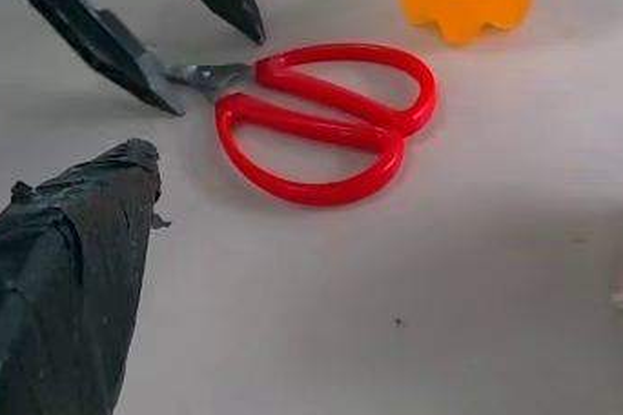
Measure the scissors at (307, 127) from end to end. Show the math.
Real size ≈ 8.3 cm
Endpoints: (219, 139), (432, 111)
Size in pixels = √((432 − 219)² + (139 − 111)²) = 215 px
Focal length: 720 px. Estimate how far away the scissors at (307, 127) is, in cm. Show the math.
Depth = focal length × real size ÷ size in pixels = 720 × 8.3 ÷ 215 = 27.8 cm
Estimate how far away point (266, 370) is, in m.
0.21
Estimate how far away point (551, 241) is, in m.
0.24
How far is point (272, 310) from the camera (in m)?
0.23
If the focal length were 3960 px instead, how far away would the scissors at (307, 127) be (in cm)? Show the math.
Depth = focal length × real size ÷ size in pixels = 3960 × 8.3 ÷ 215 = 152.9 cm
